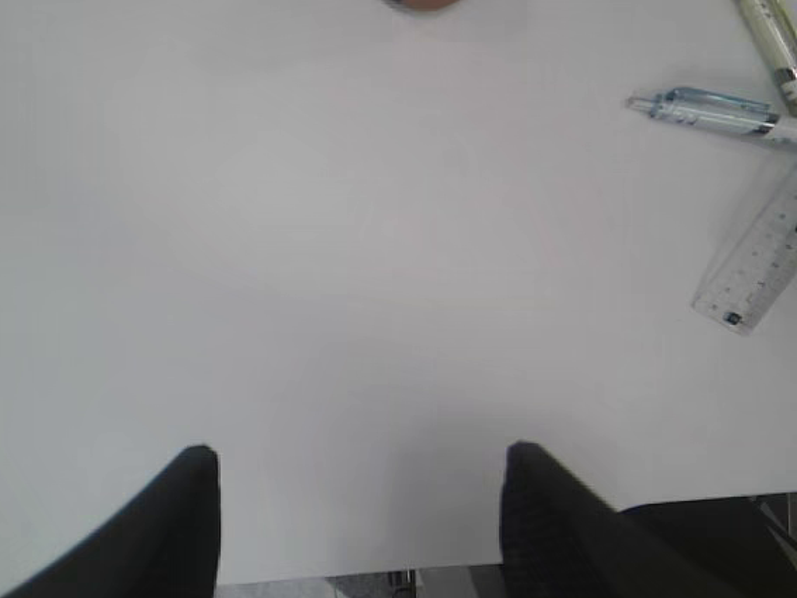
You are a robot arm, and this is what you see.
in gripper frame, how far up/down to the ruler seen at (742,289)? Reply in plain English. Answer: It's 37 mm down in the gripper's frame.
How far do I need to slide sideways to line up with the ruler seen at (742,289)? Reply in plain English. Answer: Just about 185 mm to the right.
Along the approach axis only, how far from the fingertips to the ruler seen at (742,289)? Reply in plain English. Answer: I'd say 215 mm.
